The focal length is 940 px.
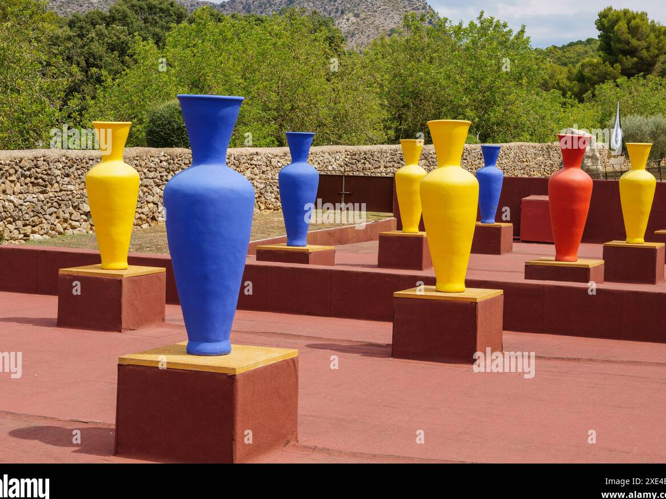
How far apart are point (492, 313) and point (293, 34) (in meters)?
22.9

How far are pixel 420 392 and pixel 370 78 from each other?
88.6 feet

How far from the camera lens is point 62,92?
19280 millimetres

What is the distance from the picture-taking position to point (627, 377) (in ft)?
21.4

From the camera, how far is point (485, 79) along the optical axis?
33.1 metres

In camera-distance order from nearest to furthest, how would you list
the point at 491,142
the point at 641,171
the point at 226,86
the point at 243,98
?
the point at 243,98 < the point at 641,171 < the point at 226,86 < the point at 491,142

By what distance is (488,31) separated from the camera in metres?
34.1

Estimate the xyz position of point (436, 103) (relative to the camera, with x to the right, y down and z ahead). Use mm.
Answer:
(3655, -5168, 33384)

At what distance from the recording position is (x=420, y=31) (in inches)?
1396

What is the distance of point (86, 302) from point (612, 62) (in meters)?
51.5

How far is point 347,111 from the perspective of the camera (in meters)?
26.5

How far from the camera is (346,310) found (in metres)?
9.13

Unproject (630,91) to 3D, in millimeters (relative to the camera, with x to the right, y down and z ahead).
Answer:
(15504, -8230, 49082)

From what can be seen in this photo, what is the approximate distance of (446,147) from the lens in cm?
709

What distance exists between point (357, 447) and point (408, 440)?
29 centimetres

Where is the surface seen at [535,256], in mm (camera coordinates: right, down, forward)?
(3336, 109, 15557)

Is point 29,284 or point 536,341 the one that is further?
point 29,284

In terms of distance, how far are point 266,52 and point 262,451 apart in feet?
73.8

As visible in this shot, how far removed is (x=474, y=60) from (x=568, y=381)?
1105 inches

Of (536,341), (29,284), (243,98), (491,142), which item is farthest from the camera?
(491,142)

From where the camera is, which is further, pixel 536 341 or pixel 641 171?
pixel 641 171

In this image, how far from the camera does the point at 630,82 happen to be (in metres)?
49.4

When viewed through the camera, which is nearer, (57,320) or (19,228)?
(57,320)
